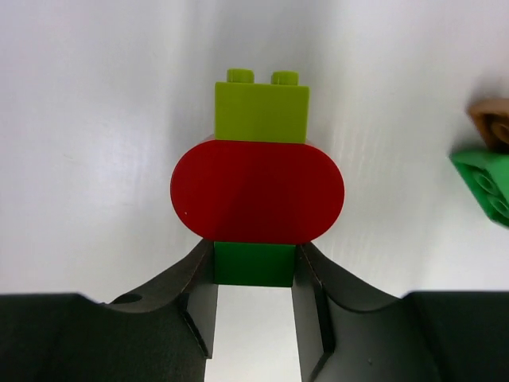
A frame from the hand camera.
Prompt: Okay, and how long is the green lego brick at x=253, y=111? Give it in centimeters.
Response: Around 3.0 cm.

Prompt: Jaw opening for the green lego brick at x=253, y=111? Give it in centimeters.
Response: Around 1.9 cm.

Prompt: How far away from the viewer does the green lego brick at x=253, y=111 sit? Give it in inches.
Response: Around 4.1 in.

